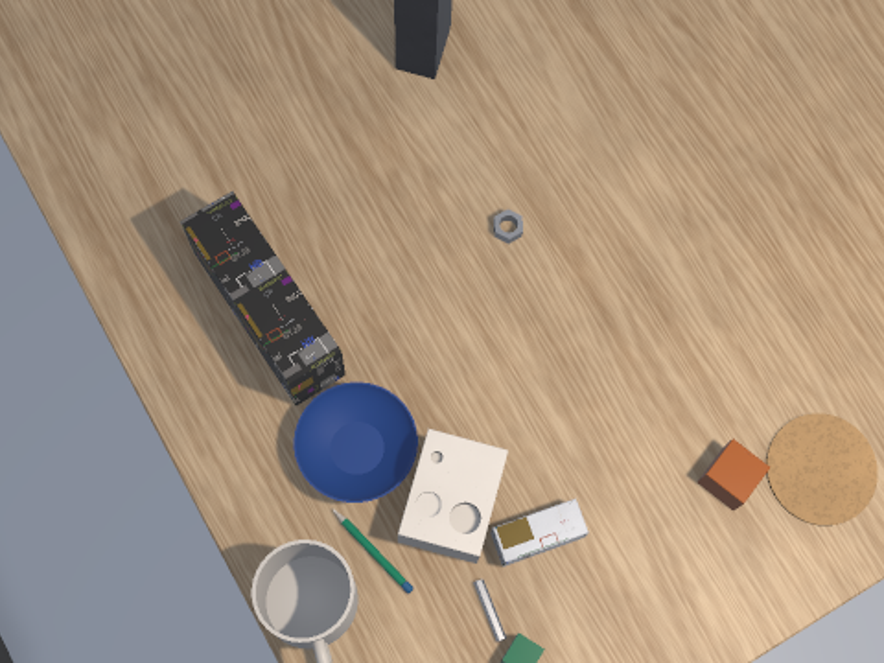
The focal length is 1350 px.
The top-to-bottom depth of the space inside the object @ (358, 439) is 2.7 centimetres.
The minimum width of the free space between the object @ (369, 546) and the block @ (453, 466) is 1.7 centimetres.
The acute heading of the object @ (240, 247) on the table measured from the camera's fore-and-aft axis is 39°.
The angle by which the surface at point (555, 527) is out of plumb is 90°.
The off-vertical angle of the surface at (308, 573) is 90°.
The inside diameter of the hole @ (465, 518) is 2.6 centimetres.
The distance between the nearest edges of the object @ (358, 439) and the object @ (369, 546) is 1.8 centimetres.
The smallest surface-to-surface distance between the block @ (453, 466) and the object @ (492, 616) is 1.4 centimetres.
